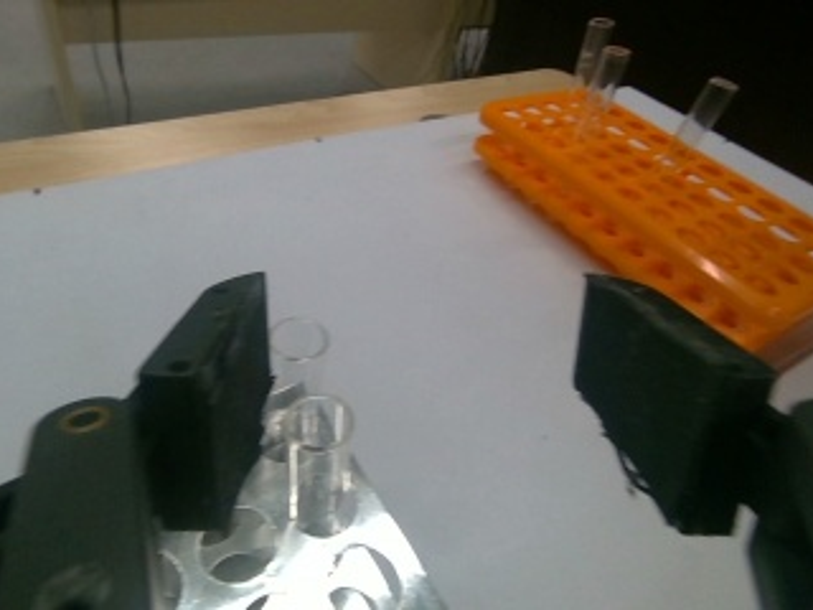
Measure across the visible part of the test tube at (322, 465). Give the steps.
Real size ≈ 1.6 cm
Edge pixels: (291, 467), (350, 465)
Size in pixels = √((350 − 291)² + (467 − 465)²) = 59 px
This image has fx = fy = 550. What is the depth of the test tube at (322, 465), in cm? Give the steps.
Distance from the camera = focal length × real size ÷ size in pixels = 550 × 1.6 ÷ 59 = 14.9 cm
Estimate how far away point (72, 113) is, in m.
1.459
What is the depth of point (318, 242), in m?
0.340
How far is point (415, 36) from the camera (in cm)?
184.2
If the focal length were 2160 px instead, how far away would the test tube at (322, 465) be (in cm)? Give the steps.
Distance from the camera = focal length × real size ÷ size in pixels = 2160 × 1.6 ÷ 59 = 58.6 cm
